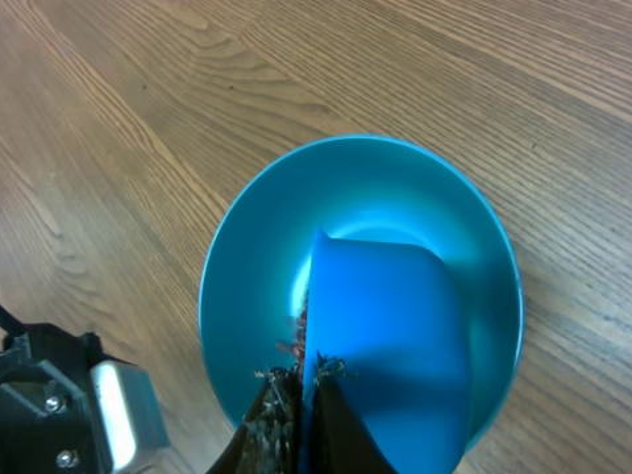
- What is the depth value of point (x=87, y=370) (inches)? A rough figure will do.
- About 6in
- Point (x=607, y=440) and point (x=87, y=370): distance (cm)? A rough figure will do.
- About 26cm
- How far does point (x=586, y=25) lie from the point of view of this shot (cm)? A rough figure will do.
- About 27cm
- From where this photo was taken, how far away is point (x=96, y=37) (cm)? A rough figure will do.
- About 53cm
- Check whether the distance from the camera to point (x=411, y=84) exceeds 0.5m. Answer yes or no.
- No
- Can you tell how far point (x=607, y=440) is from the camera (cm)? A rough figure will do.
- About 23cm
